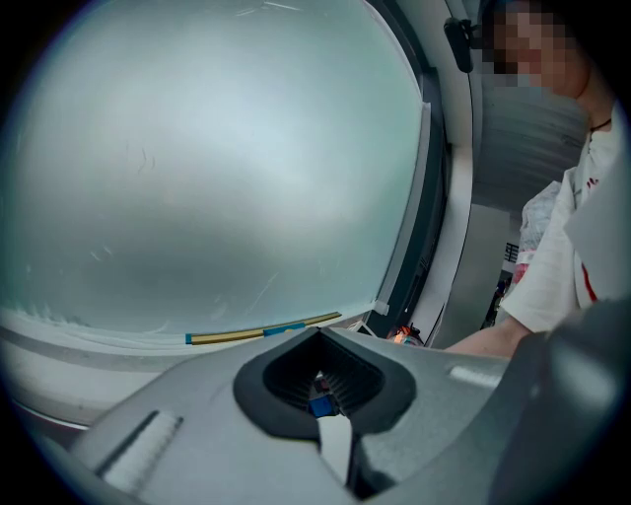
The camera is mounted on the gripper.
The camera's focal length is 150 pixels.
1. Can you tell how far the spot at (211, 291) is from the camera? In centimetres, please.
The camera is 18.5 cm from the spot at (211, 291).
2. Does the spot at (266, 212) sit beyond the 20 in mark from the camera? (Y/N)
N
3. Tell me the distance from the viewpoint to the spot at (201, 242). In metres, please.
That's 0.162 m.
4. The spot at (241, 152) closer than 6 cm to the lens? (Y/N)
N
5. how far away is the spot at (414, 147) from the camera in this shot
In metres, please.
Roughly 0.554 m from the viewpoint.
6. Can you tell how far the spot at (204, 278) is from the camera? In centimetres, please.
Close to 17.5 cm.
